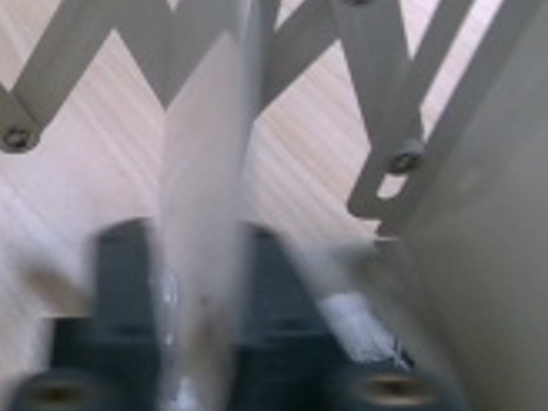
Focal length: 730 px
The scissor lattice at pixel [15, 118] appears at a camera distance of 178 mm.
The z-distance from the camera to the spot at [502, 329] is 217 mm.
From the lens, the spot at [426, 342] is about 225 mm away.
Comparing how far the spot at [262, 125] and the spot at [502, 138] are from the camera, the nearer is the spot at [502, 138].
